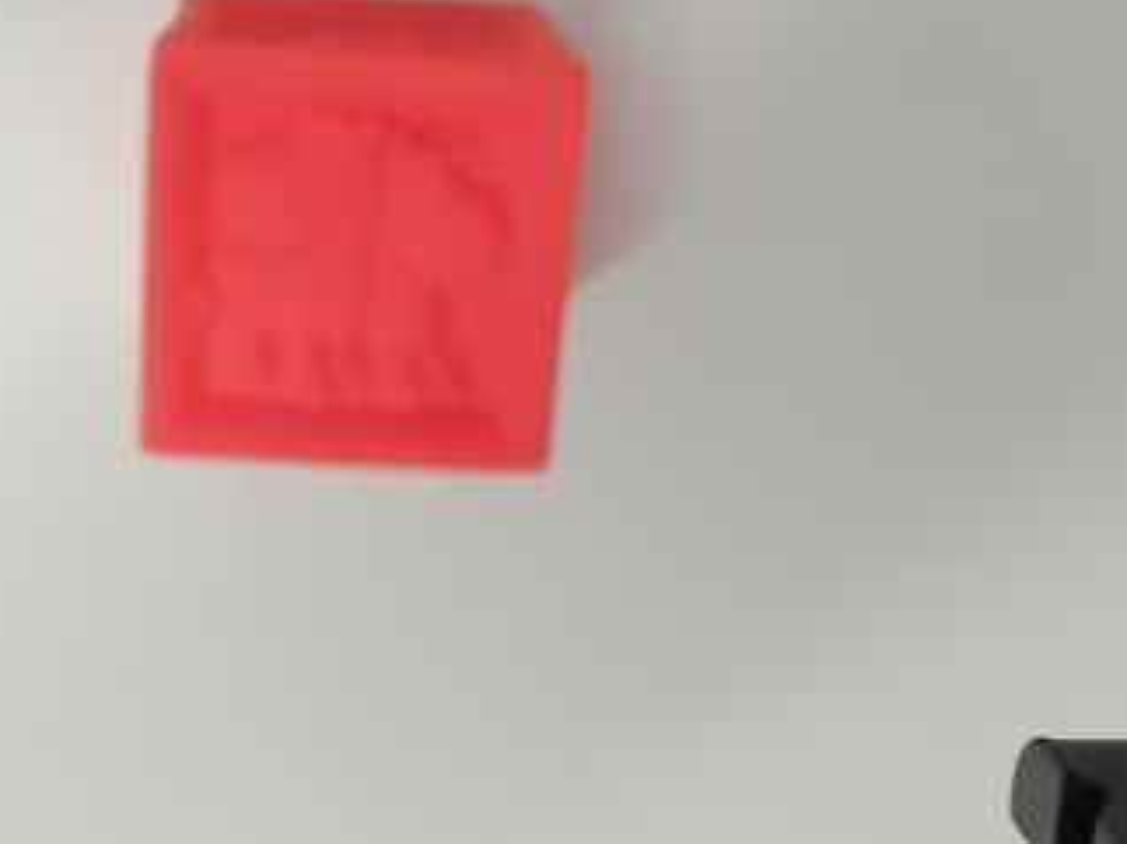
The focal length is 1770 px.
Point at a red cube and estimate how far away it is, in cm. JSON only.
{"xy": [362, 159], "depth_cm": 22.0}
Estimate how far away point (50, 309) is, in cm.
27.8
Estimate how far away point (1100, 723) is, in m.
0.297
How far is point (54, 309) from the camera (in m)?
0.278
